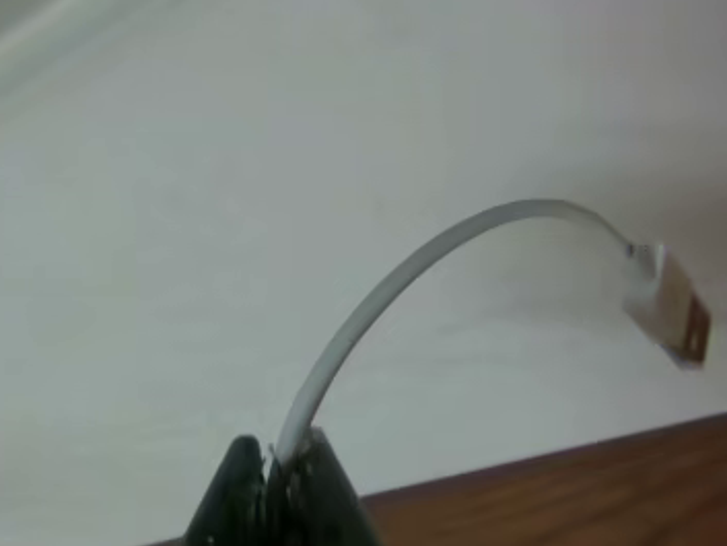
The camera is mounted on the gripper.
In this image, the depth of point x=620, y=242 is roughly 29.4 centimetres.
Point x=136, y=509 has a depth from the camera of 46.7 centimetres.
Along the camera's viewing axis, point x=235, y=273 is 29.0 centimetres out.
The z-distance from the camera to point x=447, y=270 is 30.1 centimetres.
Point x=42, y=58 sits 20.5 centimetres from the camera.
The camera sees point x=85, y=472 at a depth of 42.3 centimetres.
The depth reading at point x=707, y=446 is 39.2 centimetres.
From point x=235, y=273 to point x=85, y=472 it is 22.7 centimetres.
